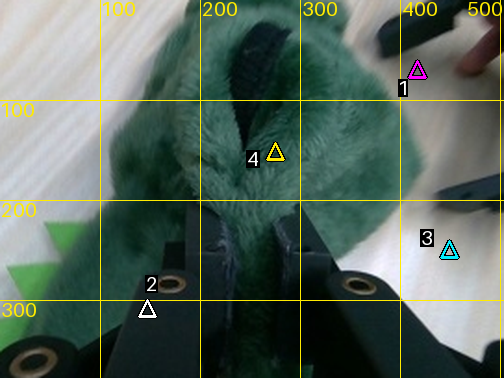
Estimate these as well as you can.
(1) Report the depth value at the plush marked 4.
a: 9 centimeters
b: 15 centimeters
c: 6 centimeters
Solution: a
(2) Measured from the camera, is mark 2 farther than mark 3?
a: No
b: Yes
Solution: a
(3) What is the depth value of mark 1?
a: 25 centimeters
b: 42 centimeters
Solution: a
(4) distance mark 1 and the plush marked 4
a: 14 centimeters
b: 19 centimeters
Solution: b
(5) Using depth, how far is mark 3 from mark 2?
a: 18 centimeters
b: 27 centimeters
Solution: a
